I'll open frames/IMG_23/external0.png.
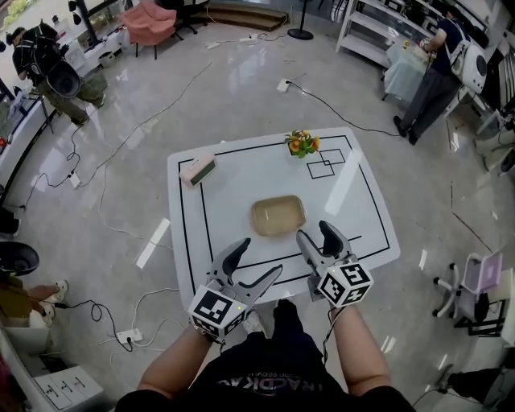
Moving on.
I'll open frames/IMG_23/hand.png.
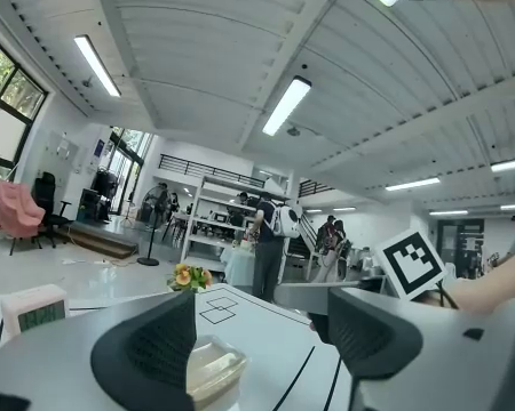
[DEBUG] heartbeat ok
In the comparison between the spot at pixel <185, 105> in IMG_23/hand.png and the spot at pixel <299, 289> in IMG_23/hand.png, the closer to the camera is the spot at pixel <299, 289> in IMG_23/hand.png.
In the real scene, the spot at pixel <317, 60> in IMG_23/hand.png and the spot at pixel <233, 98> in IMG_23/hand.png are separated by 4.4 feet, point to point.
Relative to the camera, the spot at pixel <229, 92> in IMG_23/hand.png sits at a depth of 7.3 feet.
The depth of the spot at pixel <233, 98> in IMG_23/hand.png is 7.8 feet.
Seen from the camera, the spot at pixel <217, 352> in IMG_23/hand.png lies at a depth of 0.8 feet.
